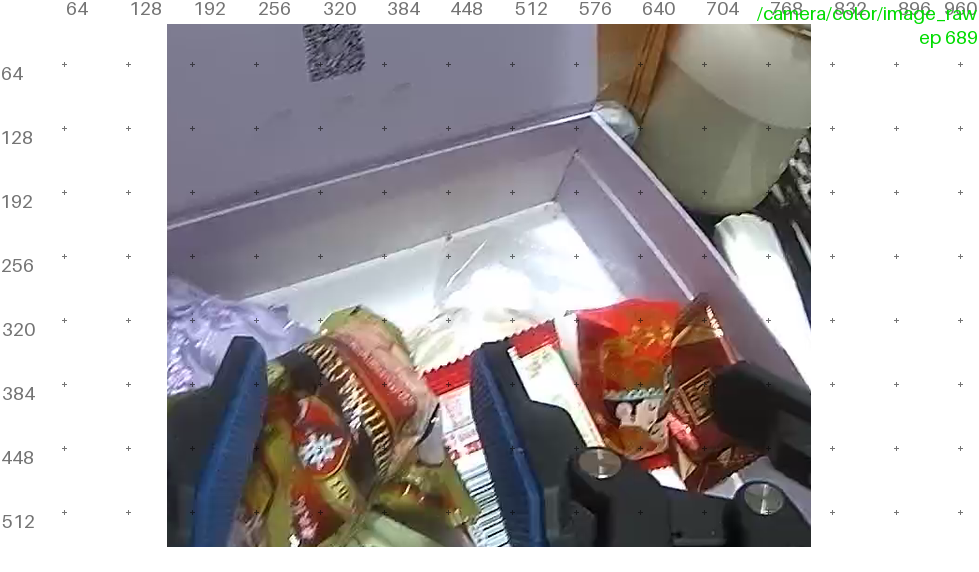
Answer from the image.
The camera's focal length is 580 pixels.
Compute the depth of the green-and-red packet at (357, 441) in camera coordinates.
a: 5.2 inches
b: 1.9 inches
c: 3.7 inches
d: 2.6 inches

a

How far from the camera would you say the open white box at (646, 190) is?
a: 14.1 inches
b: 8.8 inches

b

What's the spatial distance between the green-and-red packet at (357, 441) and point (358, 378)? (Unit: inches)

0.6 inches

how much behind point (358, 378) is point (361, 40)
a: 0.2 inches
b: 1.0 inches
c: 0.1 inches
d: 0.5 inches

b

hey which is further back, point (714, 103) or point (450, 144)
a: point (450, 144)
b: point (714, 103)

b

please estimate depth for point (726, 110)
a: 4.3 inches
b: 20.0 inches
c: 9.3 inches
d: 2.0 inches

c

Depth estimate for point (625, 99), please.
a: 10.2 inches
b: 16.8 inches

a

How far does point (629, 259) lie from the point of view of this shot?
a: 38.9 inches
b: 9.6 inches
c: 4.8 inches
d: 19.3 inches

b

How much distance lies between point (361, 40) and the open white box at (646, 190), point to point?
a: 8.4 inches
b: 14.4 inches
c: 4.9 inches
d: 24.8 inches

c

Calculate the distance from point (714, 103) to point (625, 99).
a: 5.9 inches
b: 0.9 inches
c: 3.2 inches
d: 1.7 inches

d

